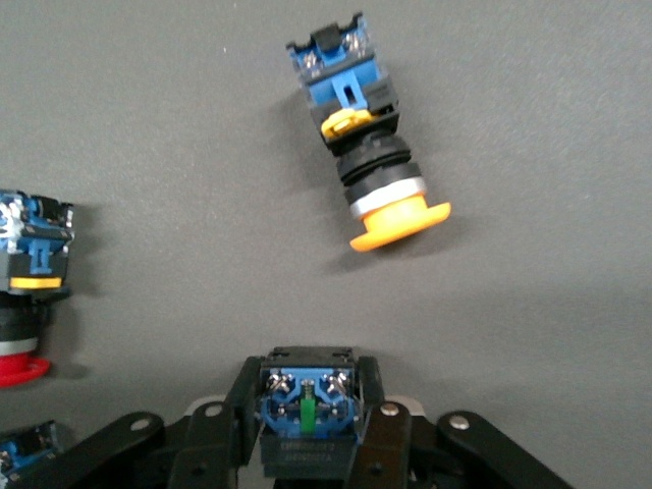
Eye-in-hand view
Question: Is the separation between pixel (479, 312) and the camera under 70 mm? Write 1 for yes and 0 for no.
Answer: 0

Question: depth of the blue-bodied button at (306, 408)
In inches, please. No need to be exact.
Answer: approx. 5 in

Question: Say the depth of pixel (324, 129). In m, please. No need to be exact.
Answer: approx. 0.13 m

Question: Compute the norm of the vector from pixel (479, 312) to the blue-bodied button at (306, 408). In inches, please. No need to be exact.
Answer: approx. 3 in

